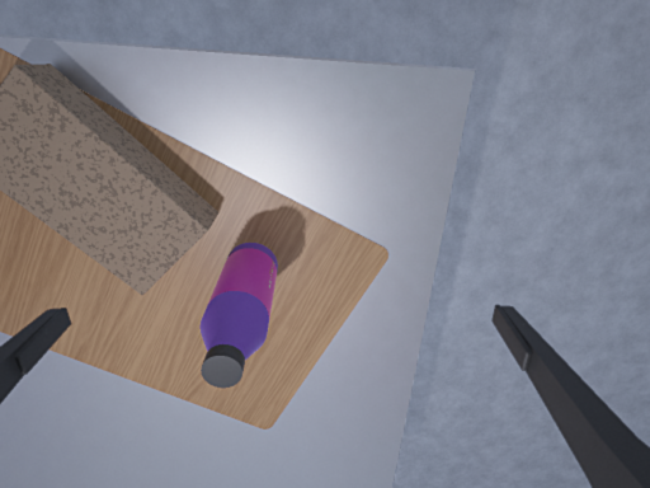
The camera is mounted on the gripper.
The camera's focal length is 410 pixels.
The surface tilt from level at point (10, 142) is 0 deg.
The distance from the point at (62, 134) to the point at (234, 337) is 22.0 cm.
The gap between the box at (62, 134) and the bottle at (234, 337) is 3.7 cm.
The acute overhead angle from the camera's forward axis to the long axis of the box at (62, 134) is 40 deg.
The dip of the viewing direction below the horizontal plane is 66 deg.
